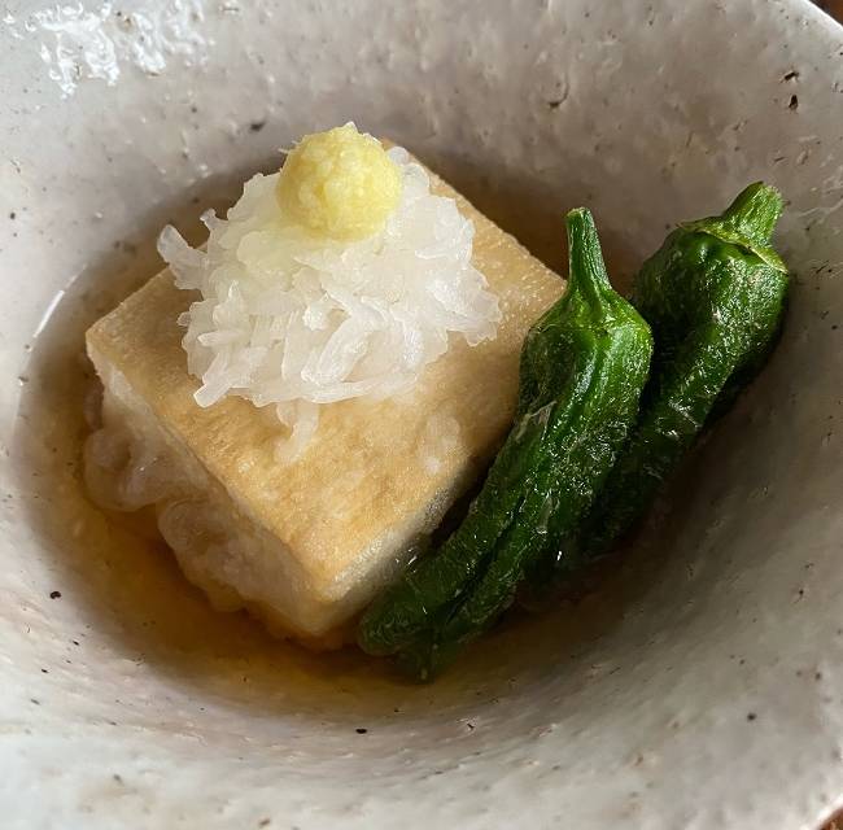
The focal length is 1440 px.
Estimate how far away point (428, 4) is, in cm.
22.3
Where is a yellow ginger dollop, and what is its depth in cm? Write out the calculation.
Location: (339, 184)
Opposite edges: (278, 182), (400, 187)
Size in pixels = sqrt((400 - 278)^2 + (187 - 182)^2) = 122 px
Actual size: about 1.6 cm
Depth = focal length * actual size / size in pixels = 1440 * 1.6 / 122 = 18.9 cm
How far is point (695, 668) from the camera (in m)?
0.166
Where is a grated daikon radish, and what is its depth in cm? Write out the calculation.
Location: (327, 302)
Opposite edges: (182, 323), (483, 276)
Size in pixels = sqrt((483 - 182)^2 + (323 - 276)^2) = 305 px
Actual size: about 4.1 cm
Depth = focal length * actual size / size in pixels = 1440 * 4.1 / 305 = 19.4 cm
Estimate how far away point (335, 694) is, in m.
0.200
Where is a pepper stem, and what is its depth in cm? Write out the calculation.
Location: (585, 257)
Opposite edges: (576, 208), (594, 302)
Size in pixels = sqrt((594 - 576)^2 + (302 - 208)^2) = 96 px
Actual size: about 1.3 cm
Depth = focal length * actual size / size in pixels = 1440 * 1.3 / 96 = 19.5 cm
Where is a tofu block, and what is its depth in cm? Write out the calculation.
Location: (340, 474)
Opposite edges: (126, 505), (515, 396)
Size in pixels = sqrt((515 - 126)^2 + (505 - 396)^2) = 404 px
Actual size: about 5.6 cm
Depth = focal length * actual size / size in pixels = 1440 * 5.6 / 404 = 20.0 cm
